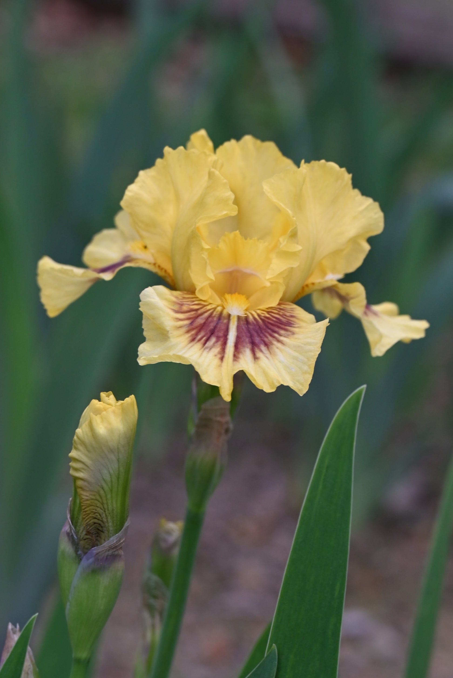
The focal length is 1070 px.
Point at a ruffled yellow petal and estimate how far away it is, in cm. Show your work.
Location: (230, 339)
Endpoints: (144, 323), (317, 355)
Span in pixels = sqrt((317 - 144)**2 + (355 - 323)**2) = 176 px
Actual span ~ 4.3 cm
Depth = focal length * actual span / span in pixels = 1070 * 4.3 / 176 = 26.1 cm
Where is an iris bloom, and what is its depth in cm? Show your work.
Location: (238, 262)
Endpoints: (43, 257), (426, 322)
Span in pixels = sqrt((426 - 43)**2 + (322 - 257)**2) = 388 px
Actual span ~ 10.6 cm
Depth = focal length * actual span / span in pixels = 1070 * 10.6 / 388 = 29.2 cm
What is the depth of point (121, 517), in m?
0.263
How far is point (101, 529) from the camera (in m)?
0.264
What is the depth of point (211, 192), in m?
0.280
